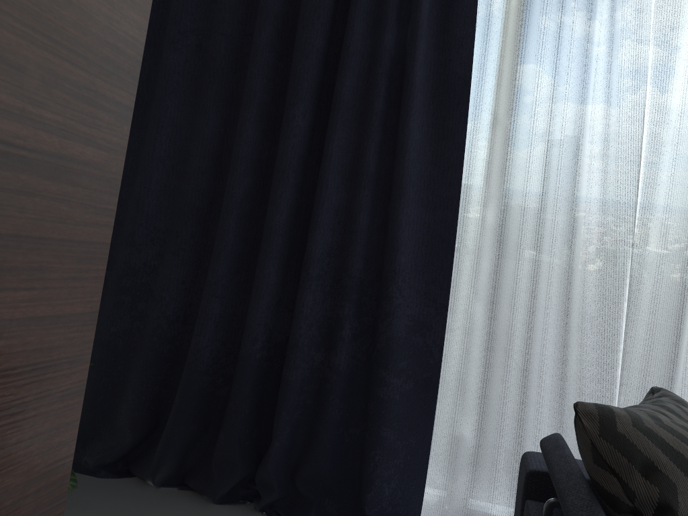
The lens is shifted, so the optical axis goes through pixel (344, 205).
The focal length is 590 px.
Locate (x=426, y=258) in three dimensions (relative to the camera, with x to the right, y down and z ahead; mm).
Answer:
(300, 193, 2149)

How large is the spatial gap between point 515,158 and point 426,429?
39.9 inches

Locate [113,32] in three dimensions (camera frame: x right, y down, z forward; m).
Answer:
(-0.40, -0.30, 1.03)

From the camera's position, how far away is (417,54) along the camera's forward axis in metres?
2.20

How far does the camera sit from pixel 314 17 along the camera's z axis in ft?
7.50

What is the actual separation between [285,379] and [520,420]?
32.7 inches

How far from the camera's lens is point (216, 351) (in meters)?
2.27

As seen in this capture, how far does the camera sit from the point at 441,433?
2.14 meters

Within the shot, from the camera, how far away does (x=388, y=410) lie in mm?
2084

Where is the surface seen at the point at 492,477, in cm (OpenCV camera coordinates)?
(52, 96, 209)

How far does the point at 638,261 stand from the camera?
6.68 ft

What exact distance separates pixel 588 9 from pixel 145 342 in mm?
2070

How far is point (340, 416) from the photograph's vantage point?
7.07 ft

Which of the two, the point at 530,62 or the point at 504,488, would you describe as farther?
the point at 530,62

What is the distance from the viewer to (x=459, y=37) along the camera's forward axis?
2.20 metres

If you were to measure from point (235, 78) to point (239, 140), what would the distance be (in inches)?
11.5

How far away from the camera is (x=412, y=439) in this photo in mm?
2090

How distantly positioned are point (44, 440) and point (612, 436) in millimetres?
958

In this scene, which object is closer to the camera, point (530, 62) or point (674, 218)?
point (674, 218)

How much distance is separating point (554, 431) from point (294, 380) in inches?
35.9

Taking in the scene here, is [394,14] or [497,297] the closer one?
[497,297]
